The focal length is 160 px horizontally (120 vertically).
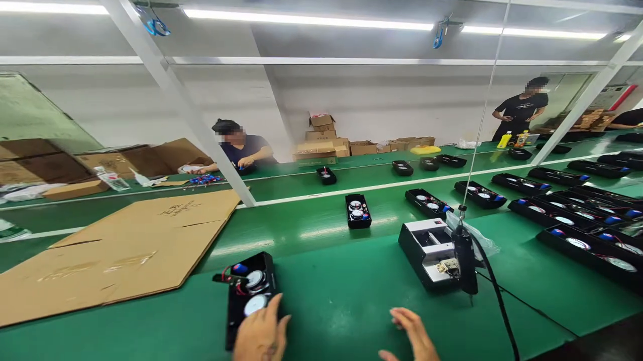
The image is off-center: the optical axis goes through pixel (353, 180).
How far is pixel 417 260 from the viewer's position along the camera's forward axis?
1.464 feet

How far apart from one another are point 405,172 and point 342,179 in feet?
1.553

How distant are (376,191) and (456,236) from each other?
0.547 metres

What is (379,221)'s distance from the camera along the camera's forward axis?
0.719 metres

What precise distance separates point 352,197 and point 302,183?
54.2cm

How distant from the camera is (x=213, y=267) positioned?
53.0 cm

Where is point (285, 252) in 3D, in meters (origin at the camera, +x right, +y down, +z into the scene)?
(-0.249, 0.350, 0.578)

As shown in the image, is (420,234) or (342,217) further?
(342,217)

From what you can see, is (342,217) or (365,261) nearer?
(365,261)

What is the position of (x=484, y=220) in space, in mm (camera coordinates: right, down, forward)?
(585, 236, 700)

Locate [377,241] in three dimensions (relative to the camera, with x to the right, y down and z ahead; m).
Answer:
(0.090, 0.302, 0.586)

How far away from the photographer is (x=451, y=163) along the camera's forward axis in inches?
49.54

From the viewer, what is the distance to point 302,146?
5.056 feet

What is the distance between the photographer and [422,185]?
882mm

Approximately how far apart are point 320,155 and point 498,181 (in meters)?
1.224

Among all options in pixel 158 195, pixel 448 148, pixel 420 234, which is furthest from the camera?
pixel 448 148

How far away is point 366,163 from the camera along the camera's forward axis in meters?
1.355

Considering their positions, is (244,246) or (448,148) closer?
(244,246)

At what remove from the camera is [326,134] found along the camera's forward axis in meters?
2.761

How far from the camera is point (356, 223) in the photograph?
64.0cm

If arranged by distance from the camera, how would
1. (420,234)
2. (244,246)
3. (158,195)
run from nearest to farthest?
(420,234), (244,246), (158,195)

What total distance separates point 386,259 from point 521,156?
1.720 meters

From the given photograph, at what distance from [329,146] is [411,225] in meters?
1.270
